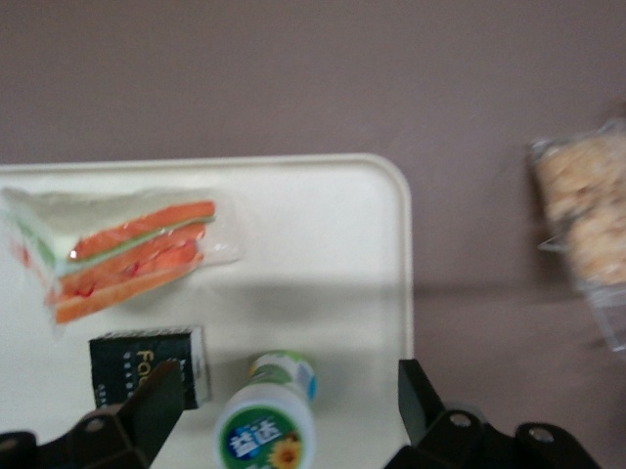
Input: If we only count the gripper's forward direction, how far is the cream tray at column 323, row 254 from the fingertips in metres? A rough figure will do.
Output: Around 0.13 meters.
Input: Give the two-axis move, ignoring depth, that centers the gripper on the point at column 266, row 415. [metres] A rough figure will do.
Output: 0.02 meters left; 0.05 meters down.
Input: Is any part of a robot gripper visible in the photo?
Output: Yes, black gripper fingers
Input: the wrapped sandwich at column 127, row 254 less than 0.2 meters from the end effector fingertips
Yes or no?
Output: Yes.
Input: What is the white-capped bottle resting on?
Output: A cream-white tray
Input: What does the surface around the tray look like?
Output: A plain greyish-brown surface
